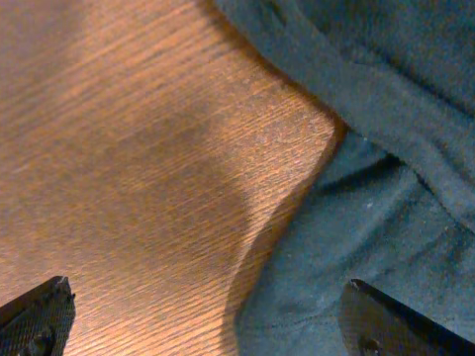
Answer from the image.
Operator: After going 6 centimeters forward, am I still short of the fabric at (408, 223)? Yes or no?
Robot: No.
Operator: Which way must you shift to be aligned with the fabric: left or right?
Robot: Right for the fabric.
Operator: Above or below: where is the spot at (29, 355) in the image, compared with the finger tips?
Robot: In the image, the spot at (29, 355) is below the finger tips.
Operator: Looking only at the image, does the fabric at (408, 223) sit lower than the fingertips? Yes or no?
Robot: No.
